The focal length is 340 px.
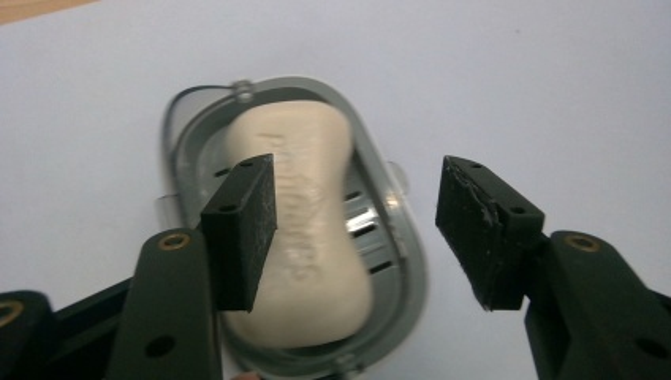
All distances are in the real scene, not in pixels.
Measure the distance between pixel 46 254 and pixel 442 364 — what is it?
195mm

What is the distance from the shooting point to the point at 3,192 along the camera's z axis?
0.554ft

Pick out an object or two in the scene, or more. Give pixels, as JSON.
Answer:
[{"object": "grey soap dish", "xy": [185, 149]}]

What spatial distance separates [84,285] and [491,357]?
0.196 m

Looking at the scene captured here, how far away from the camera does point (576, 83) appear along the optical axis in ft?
0.753

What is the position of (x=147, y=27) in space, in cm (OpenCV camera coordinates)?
(-11.7, -10.1, 21.2)

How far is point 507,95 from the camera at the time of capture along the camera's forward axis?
0.221 metres

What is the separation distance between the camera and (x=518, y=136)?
21.1cm

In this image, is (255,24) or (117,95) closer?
(117,95)

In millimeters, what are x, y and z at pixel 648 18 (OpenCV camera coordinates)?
(233, -129, 256)

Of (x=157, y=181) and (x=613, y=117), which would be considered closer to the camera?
(x=157, y=181)

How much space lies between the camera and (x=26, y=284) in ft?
0.511

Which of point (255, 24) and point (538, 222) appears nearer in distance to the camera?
point (538, 222)

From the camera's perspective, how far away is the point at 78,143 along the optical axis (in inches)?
7.15

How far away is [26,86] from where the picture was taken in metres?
0.190

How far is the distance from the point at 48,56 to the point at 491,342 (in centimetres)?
28.9

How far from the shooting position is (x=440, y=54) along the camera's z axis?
22.8cm

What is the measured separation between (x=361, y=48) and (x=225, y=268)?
189 millimetres
